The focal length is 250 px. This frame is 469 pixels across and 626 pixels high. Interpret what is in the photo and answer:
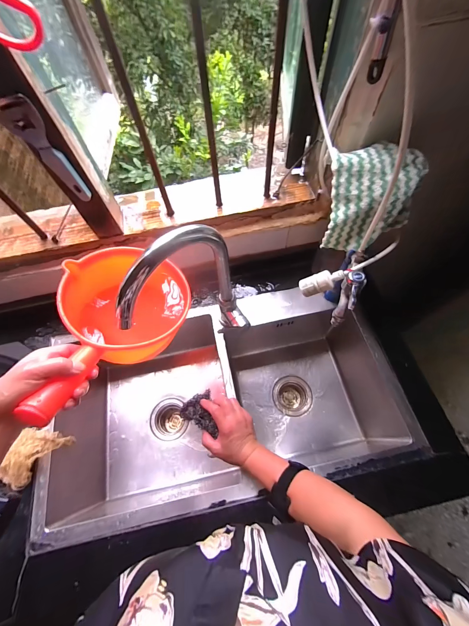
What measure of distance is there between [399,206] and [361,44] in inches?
8.43

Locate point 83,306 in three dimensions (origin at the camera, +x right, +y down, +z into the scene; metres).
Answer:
(-0.261, -0.011, 0.439)

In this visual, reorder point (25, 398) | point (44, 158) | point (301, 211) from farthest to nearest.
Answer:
1. point (301, 211)
2. point (44, 158)
3. point (25, 398)

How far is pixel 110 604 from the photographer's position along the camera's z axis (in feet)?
0.67

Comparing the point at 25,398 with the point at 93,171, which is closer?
the point at 25,398

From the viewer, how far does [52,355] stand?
320mm

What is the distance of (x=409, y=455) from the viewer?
0.47 m

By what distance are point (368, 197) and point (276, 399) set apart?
54.3 cm

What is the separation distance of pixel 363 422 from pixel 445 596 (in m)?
0.49

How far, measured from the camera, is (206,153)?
2.22 m

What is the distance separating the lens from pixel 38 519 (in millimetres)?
453

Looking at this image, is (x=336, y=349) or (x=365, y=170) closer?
(x=365, y=170)

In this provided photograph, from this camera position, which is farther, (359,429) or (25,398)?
(359,429)

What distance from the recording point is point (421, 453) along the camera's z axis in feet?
1.55

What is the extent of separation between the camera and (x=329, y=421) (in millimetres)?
679

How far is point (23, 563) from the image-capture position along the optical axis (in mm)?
423

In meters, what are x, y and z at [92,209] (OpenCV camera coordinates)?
(-0.254, -0.184, 0.455)

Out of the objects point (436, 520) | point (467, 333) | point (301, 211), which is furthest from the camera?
point (467, 333)

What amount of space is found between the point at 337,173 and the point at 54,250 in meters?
0.55

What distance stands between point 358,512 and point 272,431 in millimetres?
377

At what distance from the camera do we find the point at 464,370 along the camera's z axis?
48.09 inches

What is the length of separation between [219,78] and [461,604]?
2.85 m

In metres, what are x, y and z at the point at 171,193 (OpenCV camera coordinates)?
(-0.158, -0.301, 0.641)
